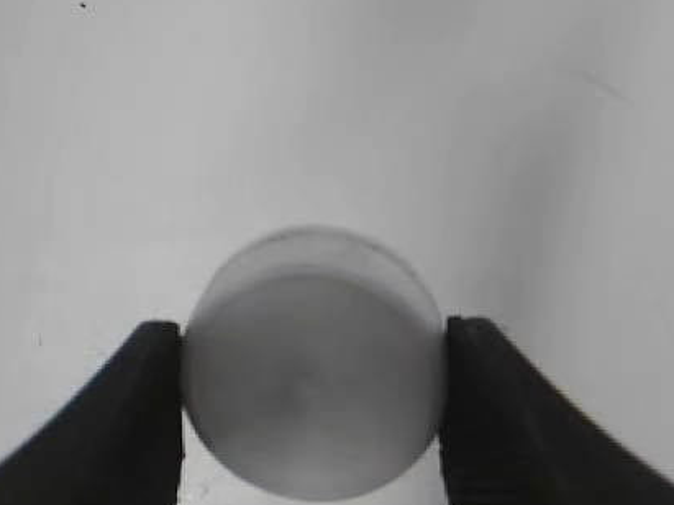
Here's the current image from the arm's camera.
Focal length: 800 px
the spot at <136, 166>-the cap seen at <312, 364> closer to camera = cap seen at <312, 364>
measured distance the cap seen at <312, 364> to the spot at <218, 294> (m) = 0.017
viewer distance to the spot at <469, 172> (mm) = 351
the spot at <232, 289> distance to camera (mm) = 116
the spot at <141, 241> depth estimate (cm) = 34.8
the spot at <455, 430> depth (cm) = 11.2
